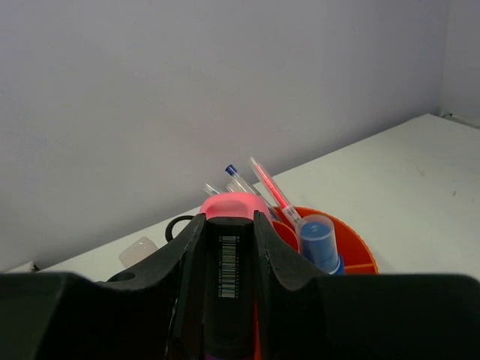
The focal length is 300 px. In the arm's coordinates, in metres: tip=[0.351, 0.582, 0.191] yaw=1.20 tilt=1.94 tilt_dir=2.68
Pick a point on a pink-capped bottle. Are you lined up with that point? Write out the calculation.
Pink-capped bottle: pixel (233, 203)
Spot straight below the gripper: below the picture
Error right in the picture ≈ -0.001 m
Error up in the picture ≈ 0.022 m
Picture right, in the arm's axes = (cos(yaw), sin(yaw)) = (cos(1.20), sin(1.20)) = (0.362, 0.932)
Picture up, in the arm's axes = (-sin(yaw), cos(yaw)) = (-0.932, 0.362)
Move = error right · picture right + error up · picture up = -0.001 · (0.362, 0.932) + 0.022 · (-0.932, 0.362) = (-0.021, 0.007) m
Goal = tip + move = (0.351, 0.582) + (-0.021, 0.007) = (0.330, 0.589) m
Length of the move = √((-0.021)² + 0.007²) = 0.022 m
Lined up (within 0.02 m)? 0.022 ≥ 0.02, so no
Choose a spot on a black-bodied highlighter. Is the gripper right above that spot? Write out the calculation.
Black-bodied highlighter: pixel (226, 265)
Spot straight below the gripper: below the picture
Error right in the picture ≈ -0.002 m
Error up in the picture ≈ -0.029 m, ignoring height (the point only appears above the landing spot because of the viewpoint)
Picture right, in the arm's axes = (cos(yaw), sin(yaw)) = (cos(1.20), sin(1.20)) = (0.362, 0.932)
Picture up, in the arm's axes = (-sin(yaw), cos(yaw)) = (-0.932, 0.362)
Move = error right · picture right + error up · picture up = -0.002 · (0.362, 0.932) + (-0.029) · (-0.932, 0.362) = (0.026, -0.012) m
Goal = tip + move = (0.351, 0.582) + (0.026, -0.012) = (0.377, 0.570) m
Length of the move = √(0.026² + (-0.012)²) = 0.029 m
Lined up (within 0.02 m)? 0.029 ≥ 0.02, so no
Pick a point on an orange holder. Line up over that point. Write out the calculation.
Orange holder: pixel (352, 248)
Spot straight below the gripper: below the picture
Error right in the picture ≈ 0.066 m
Error up in the picture ≈ 0.036 m
Picture right, in the arm's axes = (cos(yaw), sin(yaw)) = (cos(1.20), sin(1.20)) = (0.362, 0.932)
Picture up, in the arm's axes = (-sin(yaw), cos(yaw)) = (-0.932, 0.362)
Move = error right · picture right + error up · picture up = 0.066 · (0.362, 0.932) + 0.036 · (-0.932, 0.362) = (-0.010, 0.075) m
Goal = tip + move = (0.351, 0.582) + (-0.010, 0.075) = (0.341, 0.657) m
Length of the move = √((-0.010)² + 0.075²) = 0.076 m
Lined up before moving (within 0.02 m)? 0.076 ≥ 0.02, so no
